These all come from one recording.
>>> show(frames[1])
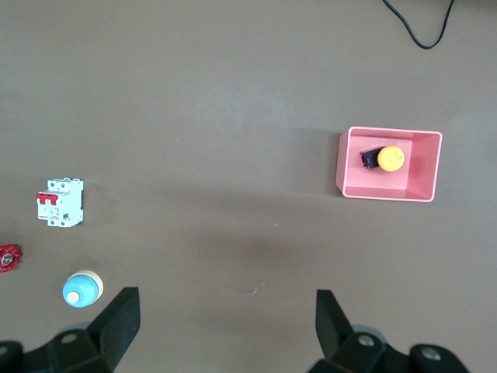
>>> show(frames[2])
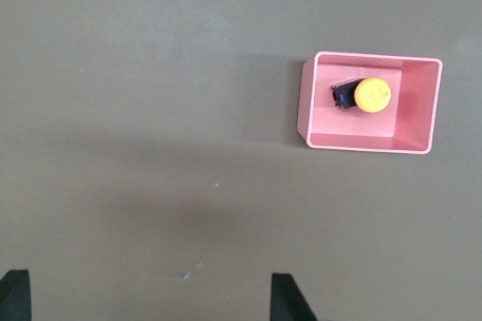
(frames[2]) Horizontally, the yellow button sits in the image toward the right.
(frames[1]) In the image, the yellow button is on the right.
